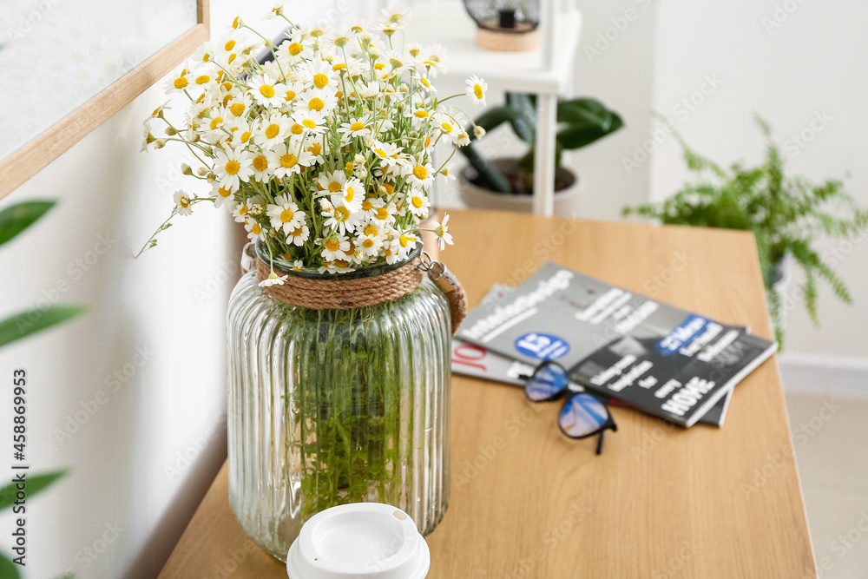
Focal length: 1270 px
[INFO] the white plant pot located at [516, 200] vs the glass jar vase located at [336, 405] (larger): The glass jar vase.
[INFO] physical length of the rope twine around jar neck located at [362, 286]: 0.6ft.
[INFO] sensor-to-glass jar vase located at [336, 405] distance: 3.2ft.
